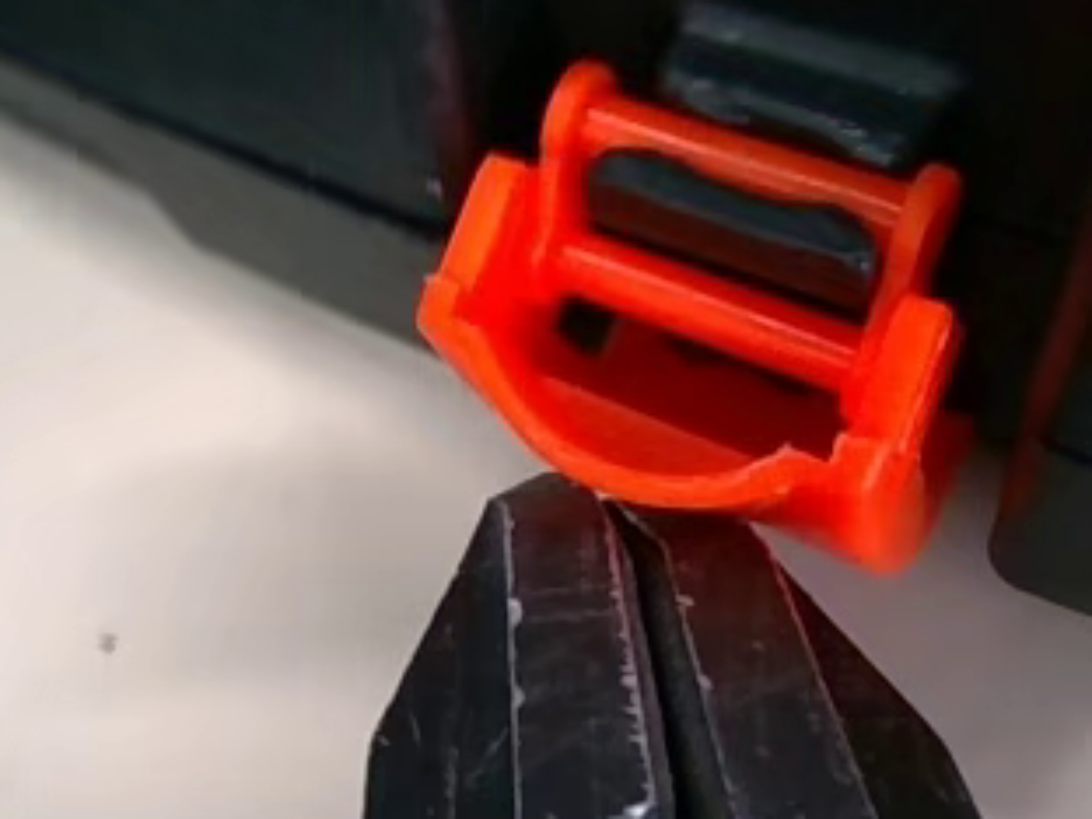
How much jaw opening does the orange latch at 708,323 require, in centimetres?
Around 2.8 centimetres, I'd say.
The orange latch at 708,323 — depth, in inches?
That's 3.1 inches.
